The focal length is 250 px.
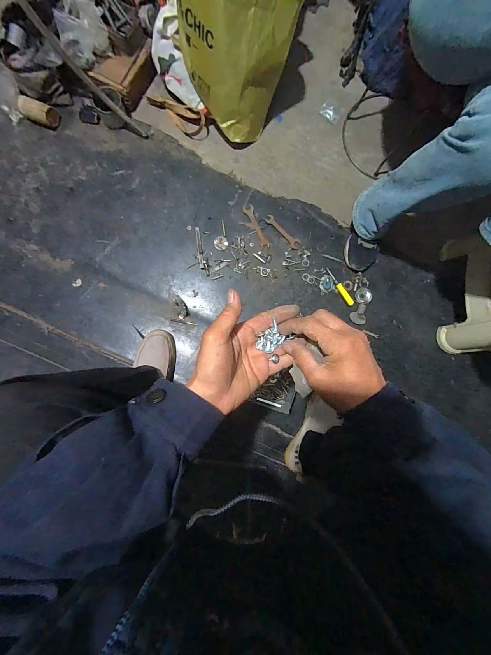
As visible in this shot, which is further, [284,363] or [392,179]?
[392,179]

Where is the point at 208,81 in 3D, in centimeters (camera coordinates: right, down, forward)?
(-8.5, -56.9, 58.8)

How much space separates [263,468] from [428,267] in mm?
740

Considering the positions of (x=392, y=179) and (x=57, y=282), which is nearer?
(x=392, y=179)

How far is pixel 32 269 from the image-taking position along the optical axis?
0.65 meters

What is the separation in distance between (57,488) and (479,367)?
98.0cm

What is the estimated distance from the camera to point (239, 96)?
0.60m

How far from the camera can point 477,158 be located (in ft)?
1.24

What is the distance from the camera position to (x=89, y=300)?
0.66 metres

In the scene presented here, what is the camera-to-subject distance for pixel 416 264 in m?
0.75

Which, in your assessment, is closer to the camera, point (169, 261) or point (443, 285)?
point (169, 261)

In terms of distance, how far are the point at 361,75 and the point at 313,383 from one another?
38.08 inches

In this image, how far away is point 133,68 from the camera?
645 mm

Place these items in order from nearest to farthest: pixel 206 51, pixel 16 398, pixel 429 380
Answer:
pixel 16 398
pixel 206 51
pixel 429 380

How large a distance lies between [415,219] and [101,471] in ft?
2.79

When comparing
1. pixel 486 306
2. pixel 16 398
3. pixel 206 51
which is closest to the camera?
pixel 16 398

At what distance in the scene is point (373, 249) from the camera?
0.71 metres

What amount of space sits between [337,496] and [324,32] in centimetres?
120.3

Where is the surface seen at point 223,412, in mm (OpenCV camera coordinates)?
(-24, 92, 276)

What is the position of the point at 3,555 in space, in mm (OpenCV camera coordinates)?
(-162, 153, 171)

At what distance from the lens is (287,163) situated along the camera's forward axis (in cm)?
73.9

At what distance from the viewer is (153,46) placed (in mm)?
635

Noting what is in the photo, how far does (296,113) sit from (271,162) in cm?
17.0
